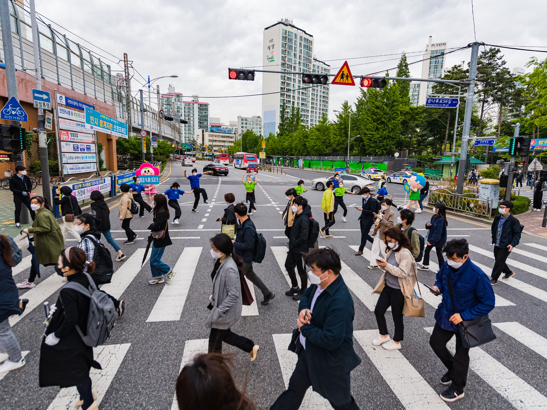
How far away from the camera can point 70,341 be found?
2.74 meters

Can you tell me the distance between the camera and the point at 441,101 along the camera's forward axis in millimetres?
13865

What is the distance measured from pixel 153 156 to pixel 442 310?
148 feet

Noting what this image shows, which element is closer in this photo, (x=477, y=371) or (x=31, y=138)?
(x=477, y=371)

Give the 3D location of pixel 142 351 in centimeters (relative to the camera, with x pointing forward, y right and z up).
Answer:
(398, -169, -189)

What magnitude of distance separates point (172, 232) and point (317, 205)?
8.78 meters

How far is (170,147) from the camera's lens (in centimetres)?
5931

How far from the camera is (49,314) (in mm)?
2791

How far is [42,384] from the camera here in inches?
106

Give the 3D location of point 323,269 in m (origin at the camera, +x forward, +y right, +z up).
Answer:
(2.47, 0.41, -0.52)

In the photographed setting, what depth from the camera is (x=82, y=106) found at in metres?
14.7

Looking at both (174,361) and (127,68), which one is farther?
(127,68)

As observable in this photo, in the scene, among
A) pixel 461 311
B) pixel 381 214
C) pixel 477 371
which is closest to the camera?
pixel 461 311

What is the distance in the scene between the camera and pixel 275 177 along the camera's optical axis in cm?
3922

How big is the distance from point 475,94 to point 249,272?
5151 centimetres

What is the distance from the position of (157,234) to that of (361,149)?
5147cm

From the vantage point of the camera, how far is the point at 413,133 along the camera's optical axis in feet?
183

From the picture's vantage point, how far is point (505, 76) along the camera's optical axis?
142 ft

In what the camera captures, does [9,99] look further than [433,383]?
Yes

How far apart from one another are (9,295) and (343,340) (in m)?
3.66

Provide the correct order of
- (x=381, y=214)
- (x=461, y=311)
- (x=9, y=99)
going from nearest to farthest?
1. (x=461, y=311)
2. (x=381, y=214)
3. (x=9, y=99)

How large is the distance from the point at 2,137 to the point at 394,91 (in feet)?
158

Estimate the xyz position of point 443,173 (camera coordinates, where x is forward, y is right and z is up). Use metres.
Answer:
(42.13, 23.58, 4.36)
